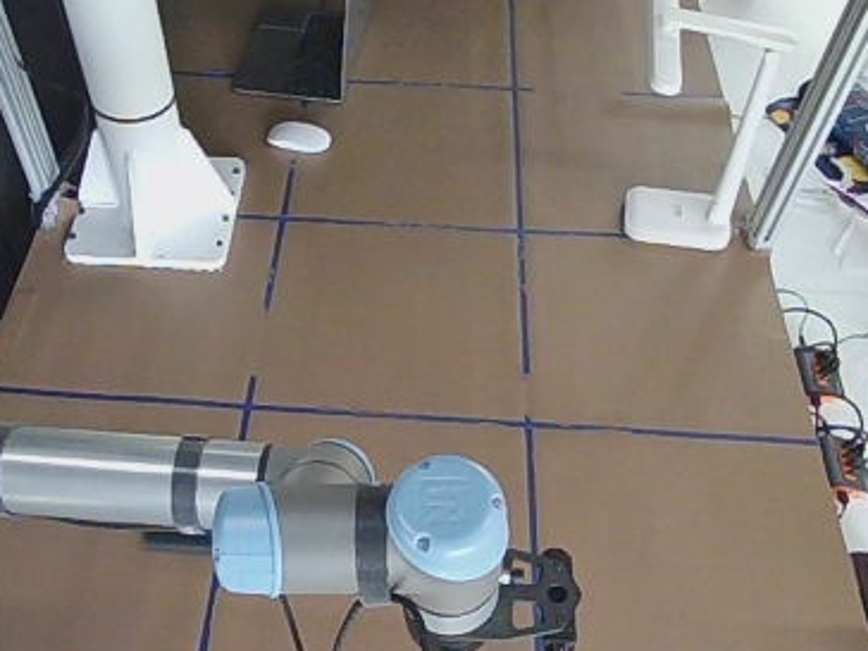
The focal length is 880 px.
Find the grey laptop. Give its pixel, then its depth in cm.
(299, 56), 174.7 cm
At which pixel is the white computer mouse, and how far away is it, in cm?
(296, 137), 157.7 cm
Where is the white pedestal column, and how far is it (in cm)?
(151, 194), 137.8 cm
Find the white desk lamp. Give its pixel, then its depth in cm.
(659, 215), 145.6 cm
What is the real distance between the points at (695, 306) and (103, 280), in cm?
93.1
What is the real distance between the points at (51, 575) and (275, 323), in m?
0.50
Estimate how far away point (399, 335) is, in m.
1.34
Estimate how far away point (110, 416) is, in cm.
124.7
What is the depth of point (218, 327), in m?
1.35
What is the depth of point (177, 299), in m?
1.38
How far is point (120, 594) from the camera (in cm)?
108.9
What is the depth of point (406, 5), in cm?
187.4
